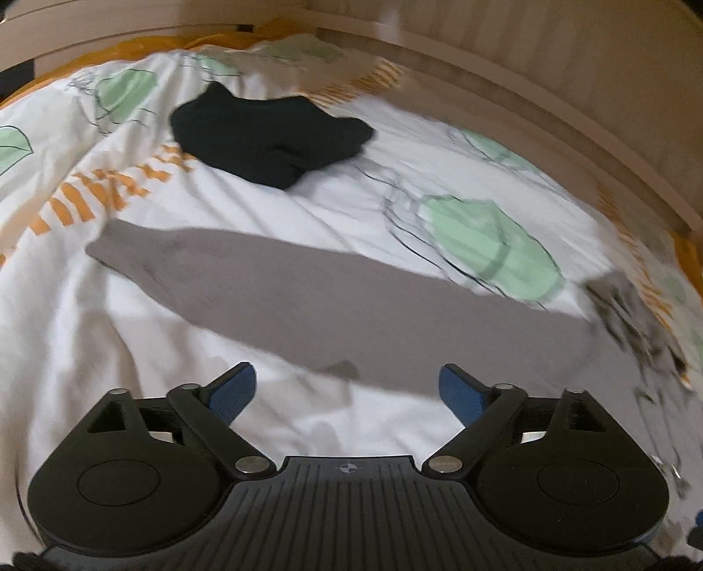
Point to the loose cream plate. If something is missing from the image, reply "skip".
skip
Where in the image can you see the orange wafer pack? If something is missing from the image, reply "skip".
skip
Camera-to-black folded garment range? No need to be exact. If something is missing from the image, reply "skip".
Maybe 0.35 m.
